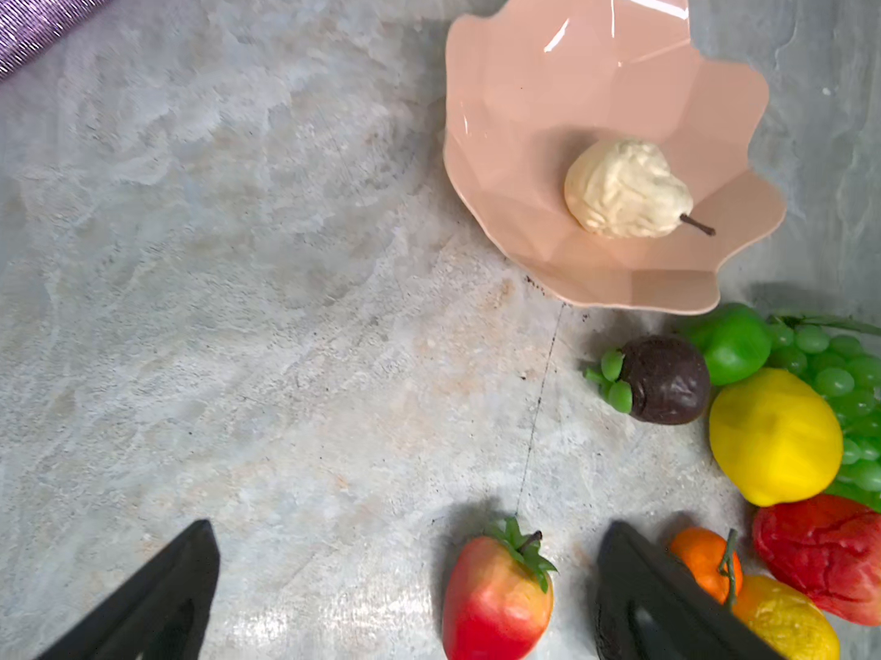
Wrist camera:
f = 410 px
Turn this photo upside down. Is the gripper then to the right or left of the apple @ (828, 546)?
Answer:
Right.
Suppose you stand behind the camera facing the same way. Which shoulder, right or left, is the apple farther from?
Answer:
Left.
